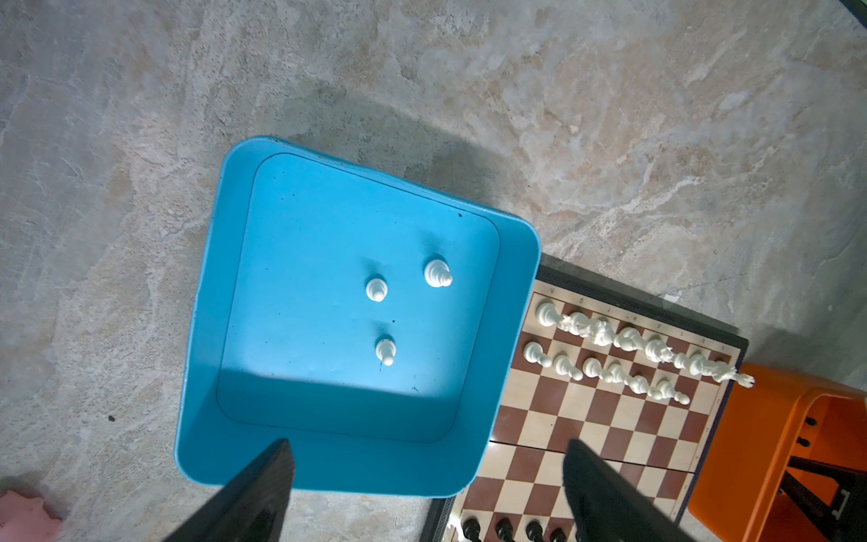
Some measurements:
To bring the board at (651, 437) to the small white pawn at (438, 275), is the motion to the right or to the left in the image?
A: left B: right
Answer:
A: left
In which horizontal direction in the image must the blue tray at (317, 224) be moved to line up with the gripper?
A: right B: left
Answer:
A: right
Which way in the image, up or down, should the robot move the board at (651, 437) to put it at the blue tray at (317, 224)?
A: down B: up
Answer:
B: up
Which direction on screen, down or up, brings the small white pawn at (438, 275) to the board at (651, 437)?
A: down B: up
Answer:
A: down
